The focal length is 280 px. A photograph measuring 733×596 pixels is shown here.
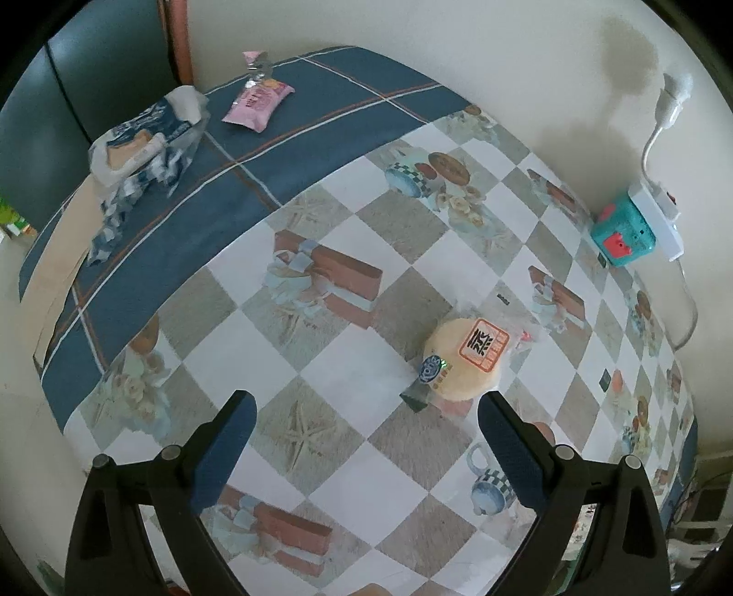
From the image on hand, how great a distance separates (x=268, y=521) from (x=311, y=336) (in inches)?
5.62

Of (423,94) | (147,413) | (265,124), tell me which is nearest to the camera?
(147,413)

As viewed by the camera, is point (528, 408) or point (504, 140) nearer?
point (528, 408)

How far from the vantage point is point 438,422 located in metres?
0.194

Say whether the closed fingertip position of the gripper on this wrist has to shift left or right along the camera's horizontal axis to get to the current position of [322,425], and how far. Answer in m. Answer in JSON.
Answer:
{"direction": "left", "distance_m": 0.029}

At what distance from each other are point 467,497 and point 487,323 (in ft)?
0.457

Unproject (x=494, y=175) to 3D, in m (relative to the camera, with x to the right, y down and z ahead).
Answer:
(0.154, -0.168, 0.283)

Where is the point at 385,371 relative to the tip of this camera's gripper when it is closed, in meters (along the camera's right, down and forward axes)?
(0.014, 0.005, 0.068)

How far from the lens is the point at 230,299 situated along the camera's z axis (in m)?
0.193

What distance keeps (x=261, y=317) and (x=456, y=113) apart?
375mm

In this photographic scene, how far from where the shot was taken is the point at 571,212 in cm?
30.1

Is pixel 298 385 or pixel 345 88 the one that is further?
pixel 345 88

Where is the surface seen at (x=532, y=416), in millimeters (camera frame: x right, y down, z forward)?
(149, 90, 207)

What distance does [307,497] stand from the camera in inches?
6.44

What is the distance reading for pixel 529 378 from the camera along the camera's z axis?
21.7 centimetres

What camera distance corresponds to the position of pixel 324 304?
20.5 centimetres

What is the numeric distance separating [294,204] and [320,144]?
88mm

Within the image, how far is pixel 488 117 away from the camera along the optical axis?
320 millimetres

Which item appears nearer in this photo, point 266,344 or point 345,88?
point 266,344

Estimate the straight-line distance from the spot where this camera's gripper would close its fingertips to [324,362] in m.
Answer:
0.069

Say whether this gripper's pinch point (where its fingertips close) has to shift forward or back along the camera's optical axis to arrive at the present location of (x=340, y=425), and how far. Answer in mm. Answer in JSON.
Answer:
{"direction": "forward", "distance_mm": 52}

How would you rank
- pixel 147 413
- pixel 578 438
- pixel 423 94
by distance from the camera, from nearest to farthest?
1. pixel 147 413
2. pixel 578 438
3. pixel 423 94

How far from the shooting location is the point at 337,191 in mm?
235

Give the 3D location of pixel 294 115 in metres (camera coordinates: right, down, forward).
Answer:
(-0.083, -0.234, 0.262)

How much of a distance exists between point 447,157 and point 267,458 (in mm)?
341

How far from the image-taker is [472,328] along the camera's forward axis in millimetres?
176

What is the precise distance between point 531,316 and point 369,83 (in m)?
0.379
